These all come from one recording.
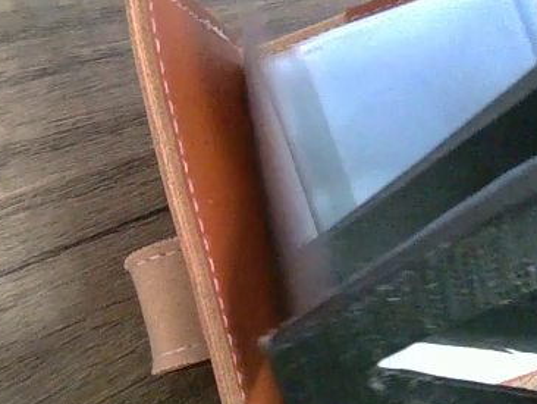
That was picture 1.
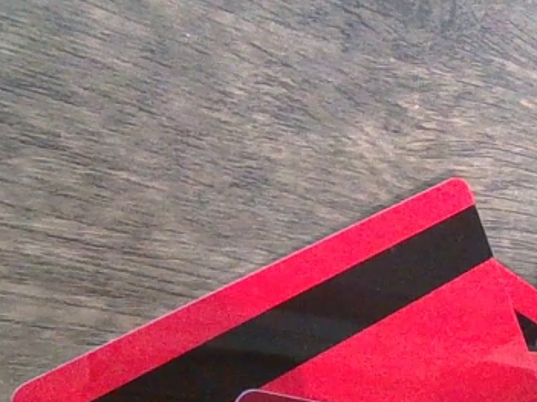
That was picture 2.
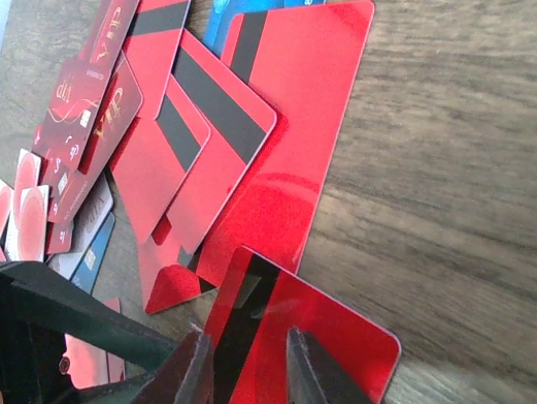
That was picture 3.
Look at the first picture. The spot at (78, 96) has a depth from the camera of 13 centimeters.
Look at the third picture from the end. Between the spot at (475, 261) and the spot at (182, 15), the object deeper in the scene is the spot at (182, 15).
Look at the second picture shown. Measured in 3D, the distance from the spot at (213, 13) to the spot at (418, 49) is 4 centimeters.
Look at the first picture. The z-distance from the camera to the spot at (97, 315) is 12 centimeters.
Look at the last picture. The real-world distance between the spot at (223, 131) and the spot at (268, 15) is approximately 4 centimeters.
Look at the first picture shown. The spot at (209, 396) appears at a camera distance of 13 centimeters.
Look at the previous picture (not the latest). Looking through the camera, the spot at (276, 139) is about 10 centimeters away.
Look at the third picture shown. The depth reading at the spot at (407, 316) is 8 centimeters.
